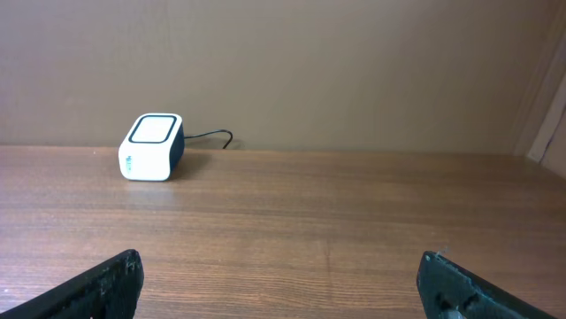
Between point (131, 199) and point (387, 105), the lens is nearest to point (131, 199).
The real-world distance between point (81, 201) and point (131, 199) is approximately 0.07 meters.
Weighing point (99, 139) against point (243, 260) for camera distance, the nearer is point (243, 260).
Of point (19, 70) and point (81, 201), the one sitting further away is point (19, 70).
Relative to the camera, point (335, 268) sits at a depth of 0.33 meters.
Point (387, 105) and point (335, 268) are 0.39 meters apart.
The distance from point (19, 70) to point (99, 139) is 0.20 meters.
